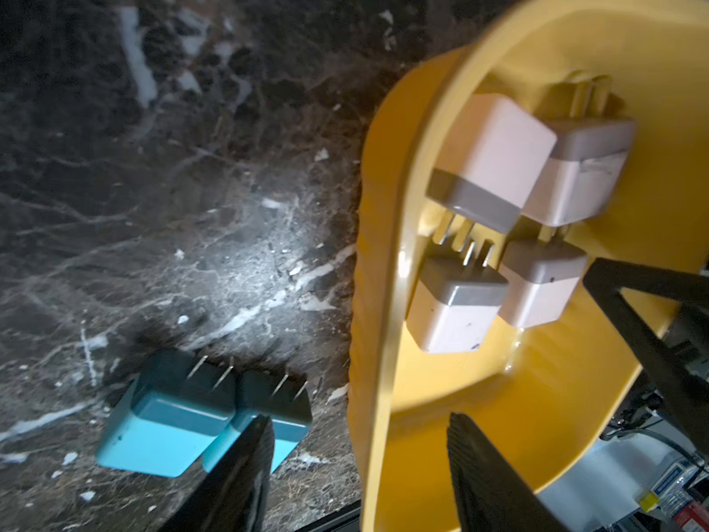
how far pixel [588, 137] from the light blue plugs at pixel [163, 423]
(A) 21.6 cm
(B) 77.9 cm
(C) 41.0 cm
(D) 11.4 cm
A
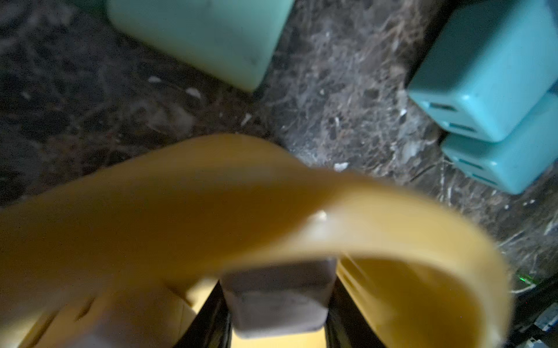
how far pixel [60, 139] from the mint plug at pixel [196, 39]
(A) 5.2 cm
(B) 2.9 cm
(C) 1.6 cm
A
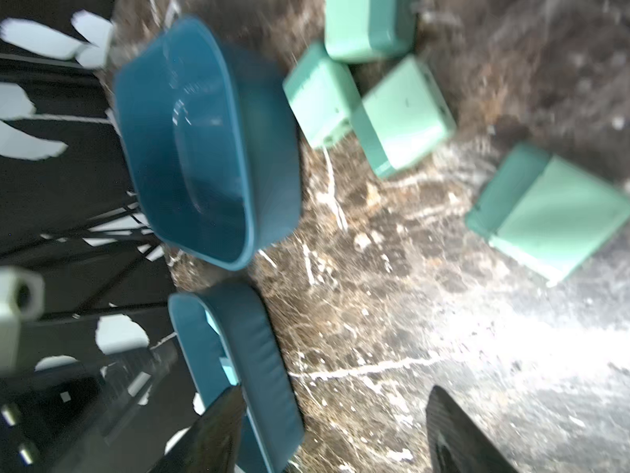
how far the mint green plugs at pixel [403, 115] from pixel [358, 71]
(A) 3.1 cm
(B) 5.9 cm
B
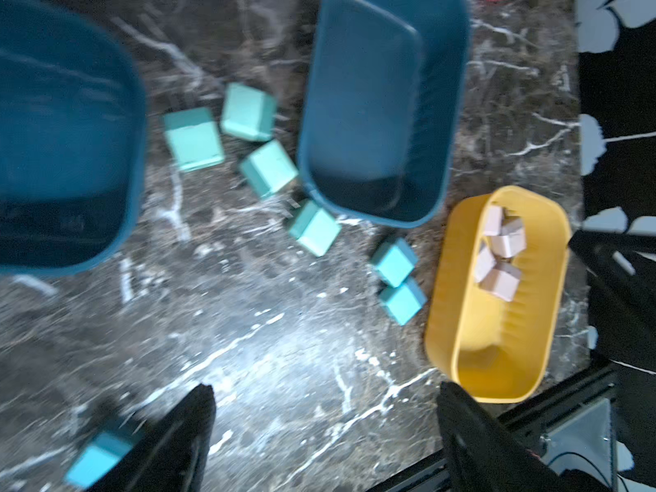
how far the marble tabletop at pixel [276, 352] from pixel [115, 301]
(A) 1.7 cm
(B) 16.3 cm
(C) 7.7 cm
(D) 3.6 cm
B
